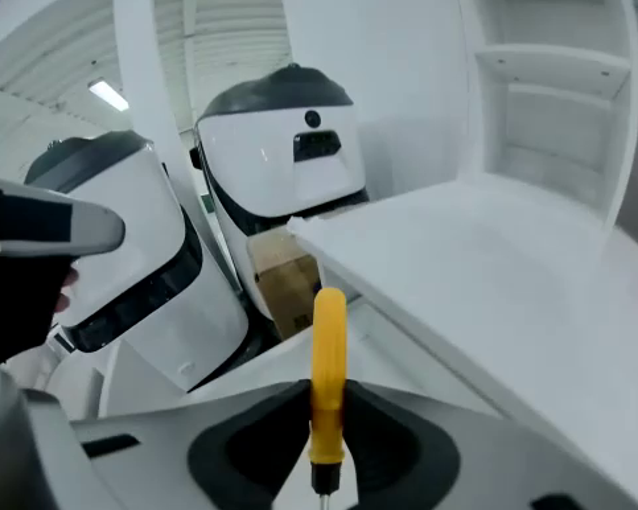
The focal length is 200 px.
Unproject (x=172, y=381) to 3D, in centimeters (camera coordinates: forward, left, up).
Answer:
(53.2, 52.8, -42.7)

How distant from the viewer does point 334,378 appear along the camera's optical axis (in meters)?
0.092

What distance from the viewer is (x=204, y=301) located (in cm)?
60.6

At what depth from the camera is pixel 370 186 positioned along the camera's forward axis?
0.948m

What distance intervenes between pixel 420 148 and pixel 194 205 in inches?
46.83

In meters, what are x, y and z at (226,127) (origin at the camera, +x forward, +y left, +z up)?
(0.480, 0.249, 0.350)

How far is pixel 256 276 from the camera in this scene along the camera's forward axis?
0.340 m

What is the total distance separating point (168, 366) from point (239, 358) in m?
0.287

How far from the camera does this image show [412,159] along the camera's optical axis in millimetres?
688

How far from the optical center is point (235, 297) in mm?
800

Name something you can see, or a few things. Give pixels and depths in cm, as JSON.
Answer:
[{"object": "yellow handle", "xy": [328, 354], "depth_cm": 9.8}]

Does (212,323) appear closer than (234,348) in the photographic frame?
Yes

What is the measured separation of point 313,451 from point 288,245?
336 mm

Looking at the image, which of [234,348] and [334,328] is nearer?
[334,328]

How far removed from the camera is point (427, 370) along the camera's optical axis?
0.197 m

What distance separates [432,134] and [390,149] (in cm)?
20.9

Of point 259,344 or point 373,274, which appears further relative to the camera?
point 259,344

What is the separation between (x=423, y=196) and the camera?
0.274 m
